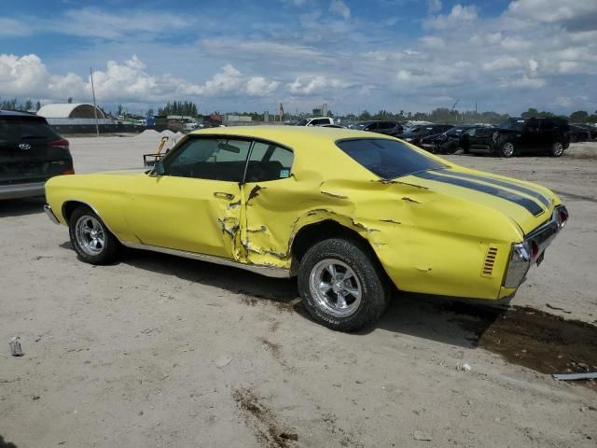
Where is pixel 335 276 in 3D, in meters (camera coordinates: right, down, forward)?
(0.28, 0.41, 3.83)

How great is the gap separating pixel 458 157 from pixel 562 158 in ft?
13.7

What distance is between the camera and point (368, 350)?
358 centimetres

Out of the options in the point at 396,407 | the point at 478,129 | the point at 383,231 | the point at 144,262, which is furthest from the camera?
the point at 478,129

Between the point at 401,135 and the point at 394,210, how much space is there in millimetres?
22949

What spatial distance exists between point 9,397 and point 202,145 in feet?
8.38

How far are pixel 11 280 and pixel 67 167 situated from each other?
4.13m

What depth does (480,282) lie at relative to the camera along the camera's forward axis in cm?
316

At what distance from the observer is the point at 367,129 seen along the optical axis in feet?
92.4

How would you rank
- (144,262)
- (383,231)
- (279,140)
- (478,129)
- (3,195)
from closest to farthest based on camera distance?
1. (383,231)
2. (279,140)
3. (144,262)
4. (3,195)
5. (478,129)

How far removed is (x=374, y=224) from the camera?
138 inches

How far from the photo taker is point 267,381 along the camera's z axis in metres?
3.18

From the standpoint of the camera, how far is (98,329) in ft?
12.9

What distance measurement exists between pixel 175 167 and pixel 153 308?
134 centimetres

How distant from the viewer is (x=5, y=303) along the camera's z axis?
4445mm

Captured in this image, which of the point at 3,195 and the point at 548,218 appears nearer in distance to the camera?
the point at 548,218

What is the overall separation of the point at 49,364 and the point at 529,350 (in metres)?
3.37

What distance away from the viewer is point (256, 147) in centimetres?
429

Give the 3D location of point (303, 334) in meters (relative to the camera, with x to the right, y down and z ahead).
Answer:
(0.04, 0.85, 3.83)

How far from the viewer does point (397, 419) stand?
278 cm

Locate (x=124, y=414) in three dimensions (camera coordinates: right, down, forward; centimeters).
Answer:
(-99, 109, 283)

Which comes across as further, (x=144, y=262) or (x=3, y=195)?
(x=3, y=195)

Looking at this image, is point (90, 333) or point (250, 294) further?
point (250, 294)
